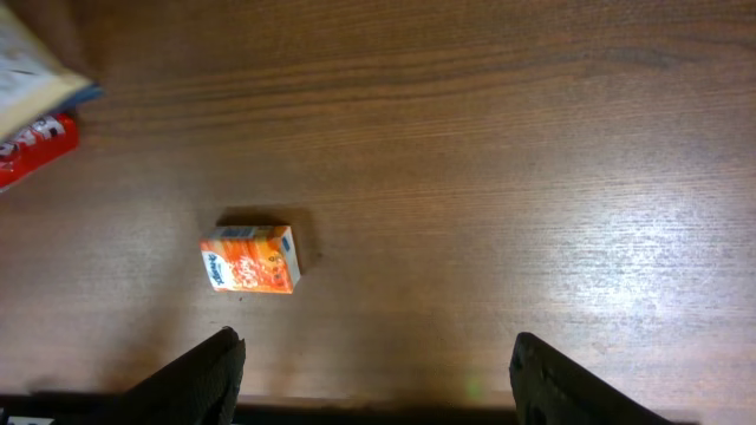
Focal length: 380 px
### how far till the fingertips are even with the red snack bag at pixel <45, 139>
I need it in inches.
8.5 inches or so.

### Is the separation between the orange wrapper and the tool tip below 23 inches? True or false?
true

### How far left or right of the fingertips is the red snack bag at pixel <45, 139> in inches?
It comes to 10.1 inches left.

